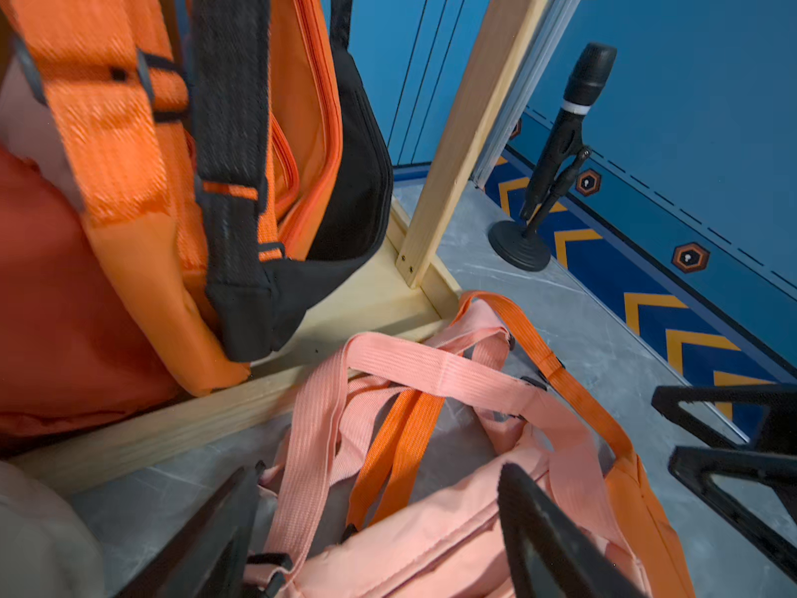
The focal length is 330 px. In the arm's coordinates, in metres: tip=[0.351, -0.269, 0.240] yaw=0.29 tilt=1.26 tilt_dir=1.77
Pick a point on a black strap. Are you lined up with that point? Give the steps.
Black strap: at (342, 23)
Going straight down, the gripper lands at: (310, 569)
Gap right in the picture ~ -0.042 m (measured in the arm's xy plane; from this camera angle, the point appears right of the landing spot)
Gap up in the picture ~ 0.306 m
Picture right, in the arm's axes = (cos(yaw), sin(yaw)) = (cos(0.29), sin(0.29)) = (0.958, 0.286)
Picture up, in the arm's axes = (-sin(yaw), cos(yaw)) = (-0.286, 0.958)
Move = gap right * picture right + gap up * picture up = -0.042 * (0.958, 0.286) + 0.306 * (-0.286, 0.958) = (-0.128, 0.281) m
Target = tip + move = (0.351, -0.269) + (-0.128, 0.281) = (0.223, 0.012) m
Distance to move = sqrt((-0.128)**2 + 0.281**2) = 0.309 m
Lined up (within 0.02 m)? 0.309 >= 0.02, so no
